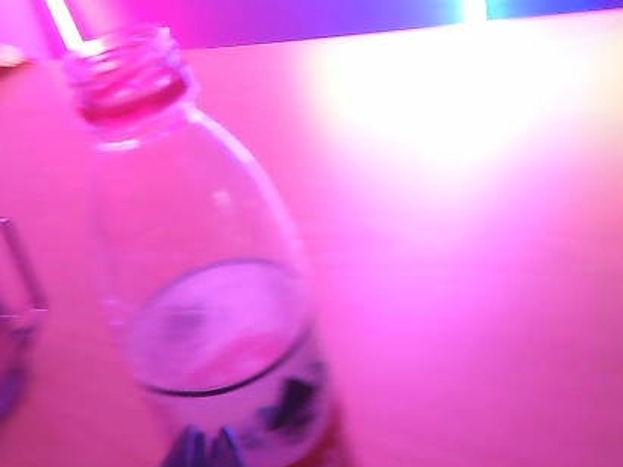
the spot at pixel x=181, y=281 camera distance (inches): 7.7
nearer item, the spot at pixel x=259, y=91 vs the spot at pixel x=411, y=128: spot at pixel x=411, y=128
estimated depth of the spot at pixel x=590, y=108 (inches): 21.1
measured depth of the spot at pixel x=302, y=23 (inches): 84.2
